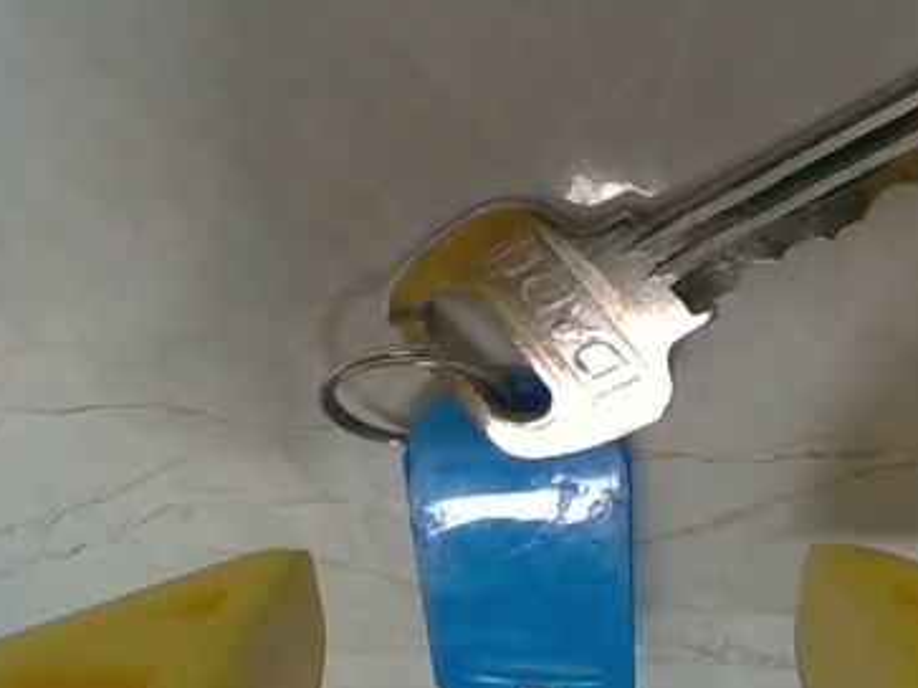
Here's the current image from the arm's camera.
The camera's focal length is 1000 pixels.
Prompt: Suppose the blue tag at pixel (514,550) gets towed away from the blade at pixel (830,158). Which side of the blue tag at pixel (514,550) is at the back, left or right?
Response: Right.

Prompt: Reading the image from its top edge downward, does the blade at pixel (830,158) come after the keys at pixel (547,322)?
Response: No.

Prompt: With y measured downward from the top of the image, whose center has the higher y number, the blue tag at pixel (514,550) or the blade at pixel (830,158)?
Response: The blue tag.

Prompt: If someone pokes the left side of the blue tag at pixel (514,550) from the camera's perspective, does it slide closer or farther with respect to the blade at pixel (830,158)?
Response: Closer.

